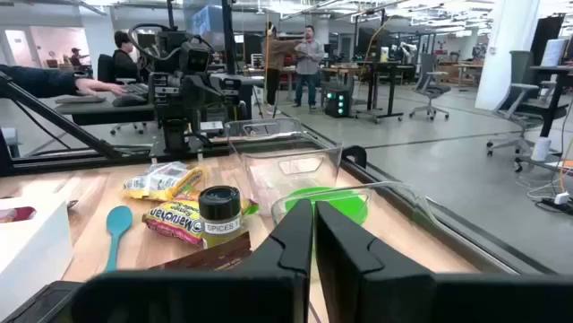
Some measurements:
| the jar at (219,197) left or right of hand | left |
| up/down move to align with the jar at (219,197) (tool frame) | 8.6 cm down |
